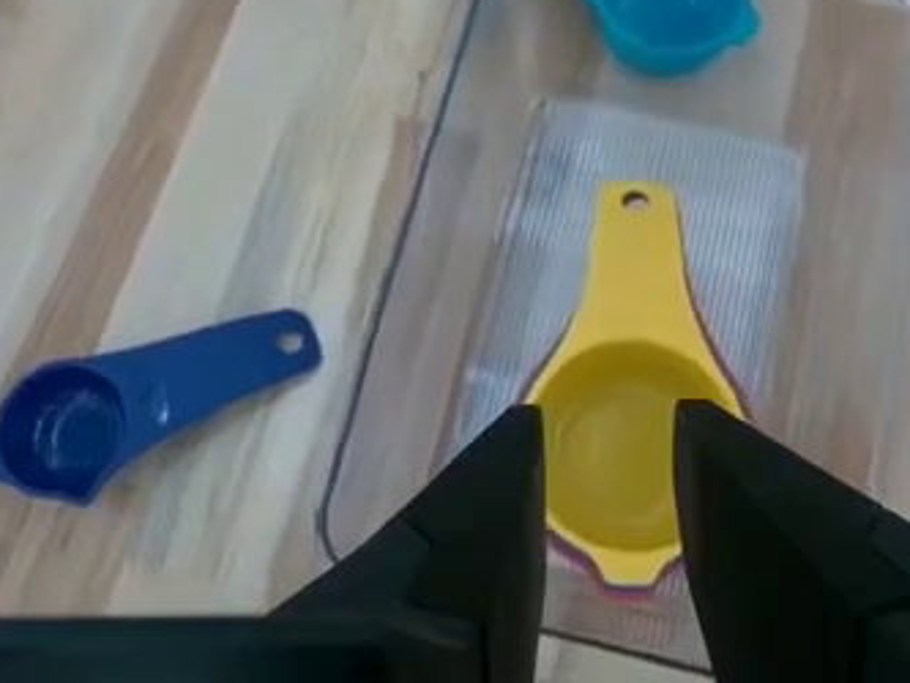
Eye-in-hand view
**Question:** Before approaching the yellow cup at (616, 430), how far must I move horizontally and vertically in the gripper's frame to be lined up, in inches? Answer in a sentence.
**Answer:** It's 0.9 in to the right and 4.1 in down in the gripper's frame.

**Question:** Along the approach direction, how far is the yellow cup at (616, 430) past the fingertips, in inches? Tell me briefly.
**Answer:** It's 7.5 in.

